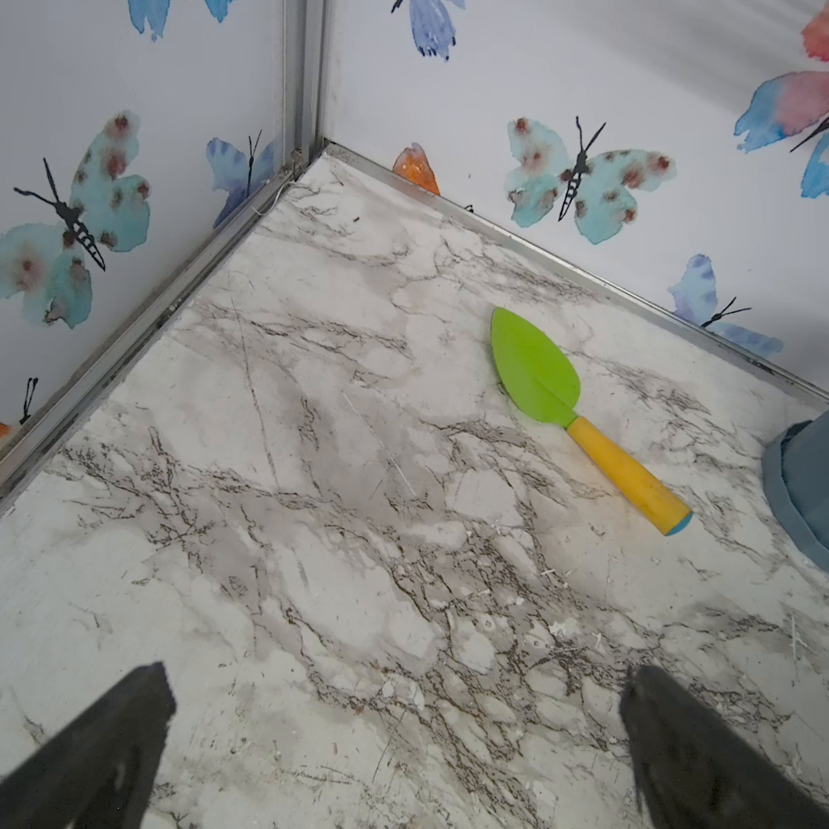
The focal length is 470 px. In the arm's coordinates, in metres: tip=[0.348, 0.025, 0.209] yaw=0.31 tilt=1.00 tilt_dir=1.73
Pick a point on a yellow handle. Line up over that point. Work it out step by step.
Yellow handle: pixel (626, 476)
Spot straight below the gripper: (310, 698)
Offset right in the image ≈ 0.223 m
Offset up in the image ≈ 0.135 m
Image right, in the arm's axes = (cos(yaw), sin(yaw)) = (cos(0.31), sin(0.31)) = (0.952, 0.305)
Image up, in the arm's axes = (-sin(yaw), cos(yaw)) = (-0.305, 0.952)
Move = offset right × image right + offset up × image up = 0.223 × (0.952, 0.305) + 0.135 × (-0.305, 0.952) = (0.171, 0.197) m
Target = tip + move = (0.348, 0.025) + (0.171, 0.197) = (0.519, 0.222) m
Distance to move = √(0.171² + 0.197²) = 0.261 m
Lined up before moving (within 0.02 m)? 0.261 ≥ 0.02, so no
